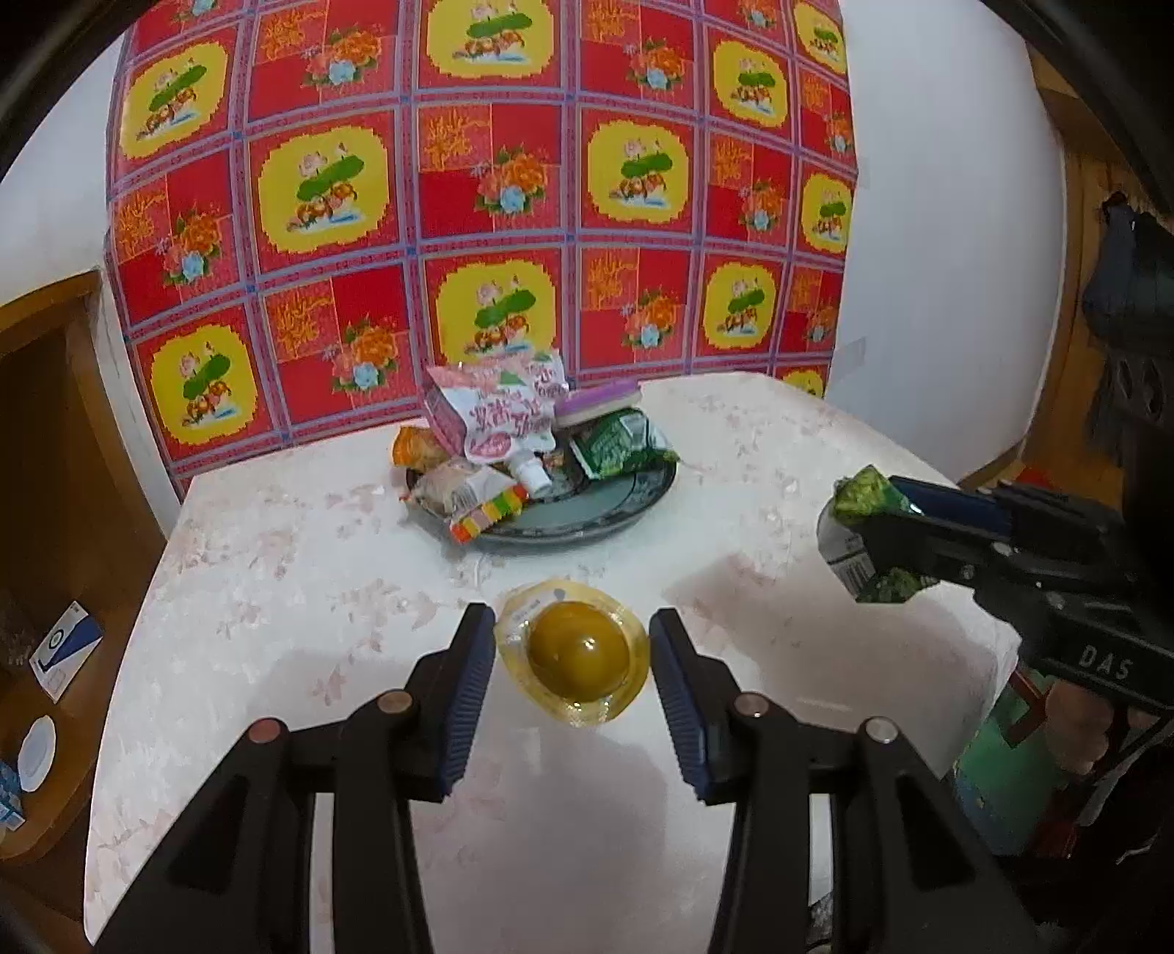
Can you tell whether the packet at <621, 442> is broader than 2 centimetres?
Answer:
Yes.
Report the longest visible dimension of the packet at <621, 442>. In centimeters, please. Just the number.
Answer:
5.6
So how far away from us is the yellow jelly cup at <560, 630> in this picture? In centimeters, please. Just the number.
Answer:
10.8
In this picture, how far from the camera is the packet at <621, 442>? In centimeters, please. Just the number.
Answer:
27.3
